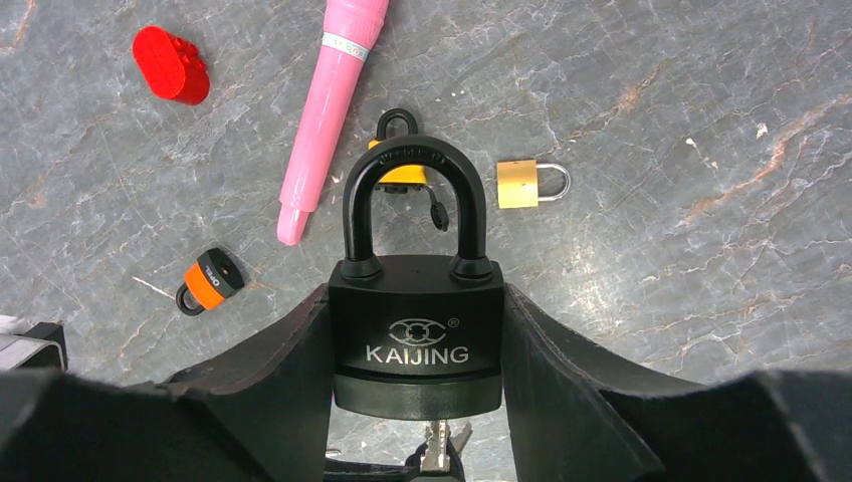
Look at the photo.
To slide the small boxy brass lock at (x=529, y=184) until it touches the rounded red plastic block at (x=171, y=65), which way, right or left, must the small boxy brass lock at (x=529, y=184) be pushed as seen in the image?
left
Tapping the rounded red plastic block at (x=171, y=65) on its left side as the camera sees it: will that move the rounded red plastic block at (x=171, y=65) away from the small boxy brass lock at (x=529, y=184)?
no
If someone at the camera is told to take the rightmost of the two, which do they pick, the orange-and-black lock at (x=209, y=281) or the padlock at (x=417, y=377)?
the padlock
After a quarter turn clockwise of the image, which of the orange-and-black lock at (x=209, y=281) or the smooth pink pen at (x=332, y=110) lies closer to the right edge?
the smooth pink pen
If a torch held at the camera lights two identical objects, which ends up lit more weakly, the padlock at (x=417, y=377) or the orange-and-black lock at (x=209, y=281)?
the orange-and-black lock
